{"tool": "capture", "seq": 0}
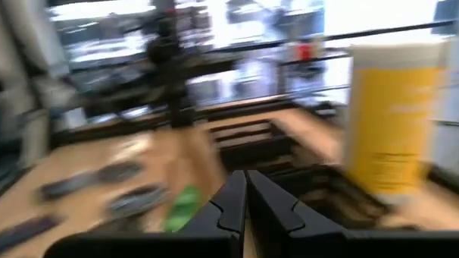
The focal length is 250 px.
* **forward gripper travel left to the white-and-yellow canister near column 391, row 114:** 7.3 inches
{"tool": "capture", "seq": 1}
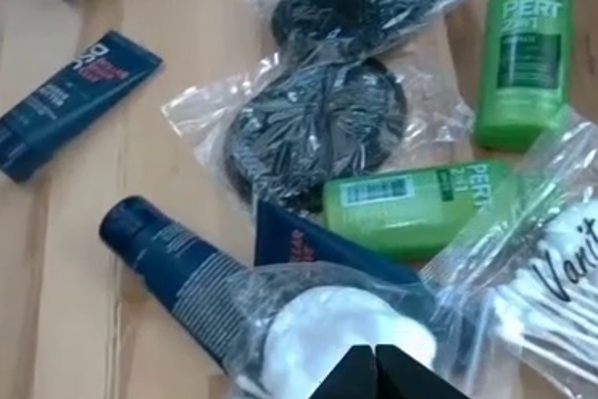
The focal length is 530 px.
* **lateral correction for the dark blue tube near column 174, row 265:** Left
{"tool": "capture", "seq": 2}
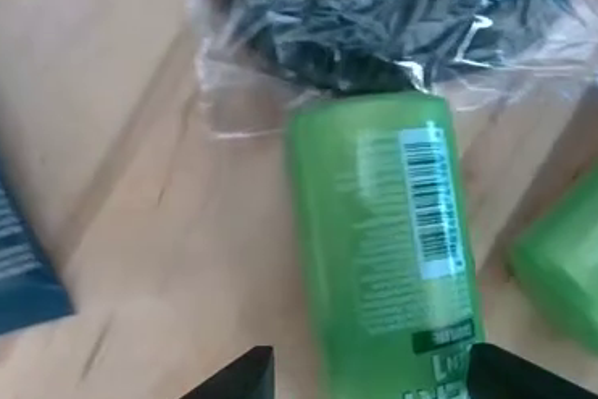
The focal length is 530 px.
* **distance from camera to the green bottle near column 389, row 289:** 4.4 inches
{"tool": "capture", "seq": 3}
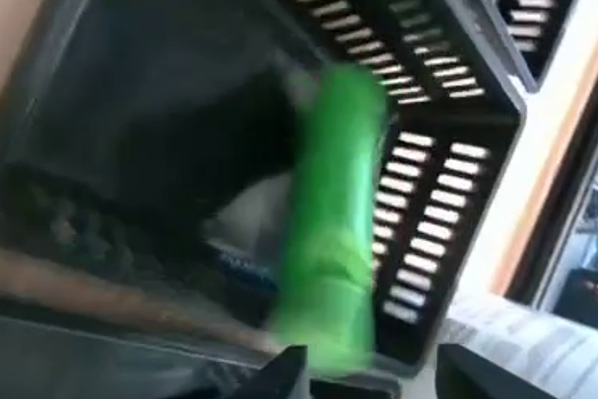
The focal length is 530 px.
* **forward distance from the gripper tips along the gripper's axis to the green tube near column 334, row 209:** 2.2 inches
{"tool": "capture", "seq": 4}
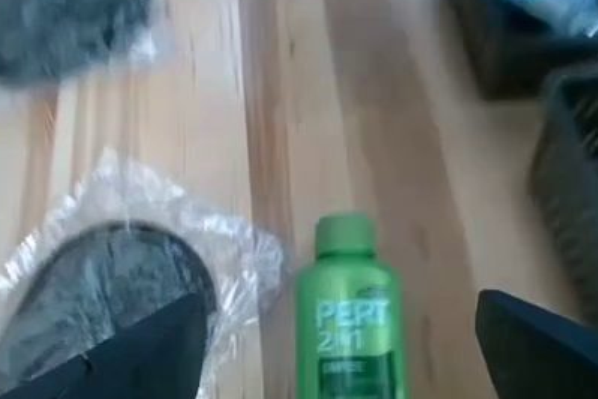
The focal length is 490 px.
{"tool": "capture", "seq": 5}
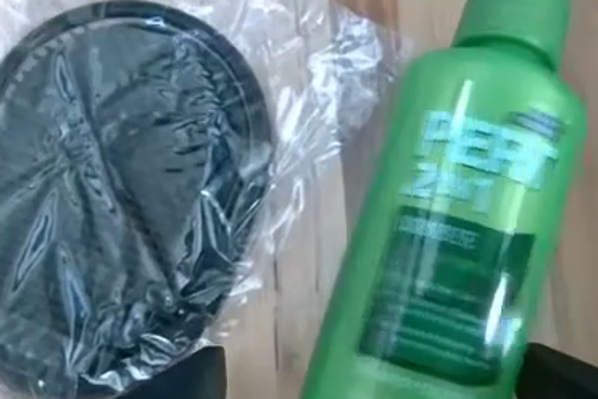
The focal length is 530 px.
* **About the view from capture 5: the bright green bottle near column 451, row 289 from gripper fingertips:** 1.0 inches
